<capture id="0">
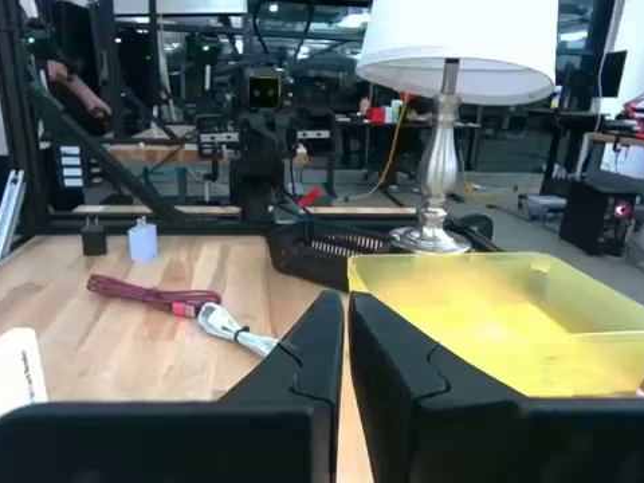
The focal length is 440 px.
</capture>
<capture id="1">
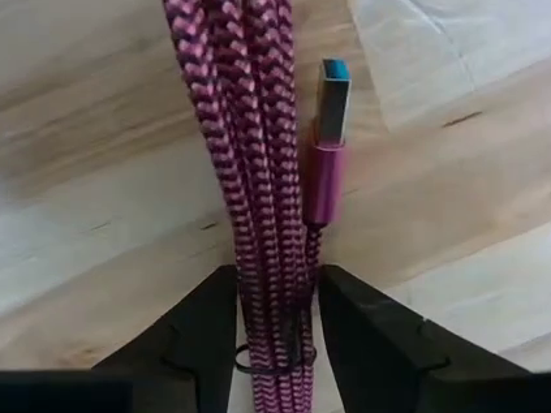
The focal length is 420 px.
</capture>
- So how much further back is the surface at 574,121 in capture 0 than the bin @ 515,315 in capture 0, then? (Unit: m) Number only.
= 3.55
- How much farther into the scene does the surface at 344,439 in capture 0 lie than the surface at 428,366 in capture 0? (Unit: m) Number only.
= 0.26
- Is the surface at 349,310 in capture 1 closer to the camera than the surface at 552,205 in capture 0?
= yes
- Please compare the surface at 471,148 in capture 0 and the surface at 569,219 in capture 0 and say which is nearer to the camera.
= surface at 569,219 in capture 0
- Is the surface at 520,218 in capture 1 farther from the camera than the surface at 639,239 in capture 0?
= no
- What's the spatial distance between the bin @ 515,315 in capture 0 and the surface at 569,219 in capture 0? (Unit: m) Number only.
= 3.56
